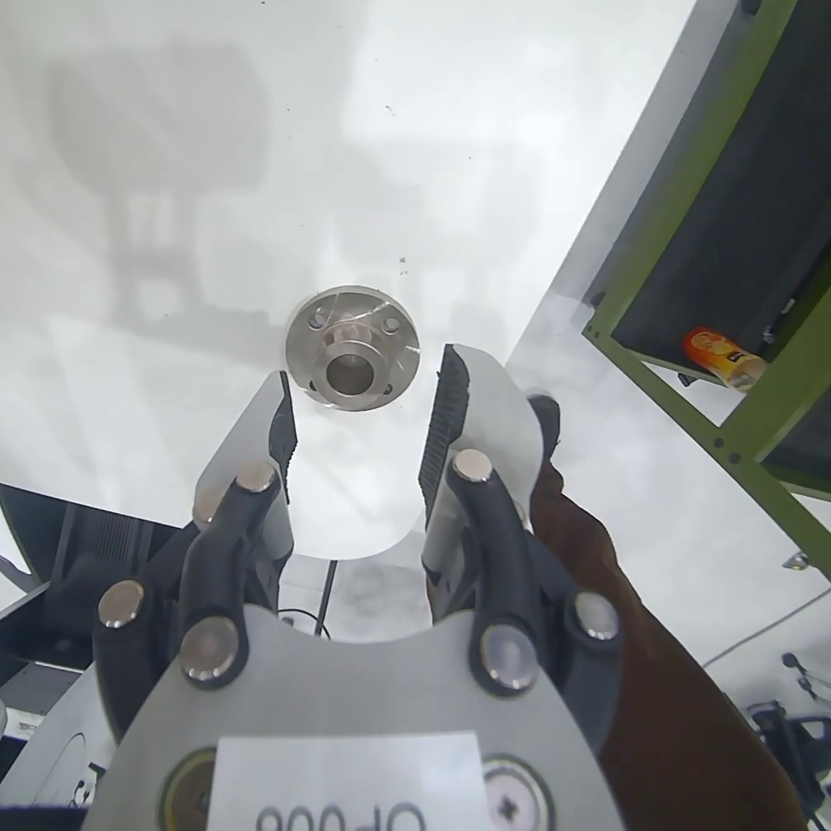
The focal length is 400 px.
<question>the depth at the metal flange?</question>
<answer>15cm.</answer>
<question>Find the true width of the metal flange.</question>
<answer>6cm.</answer>
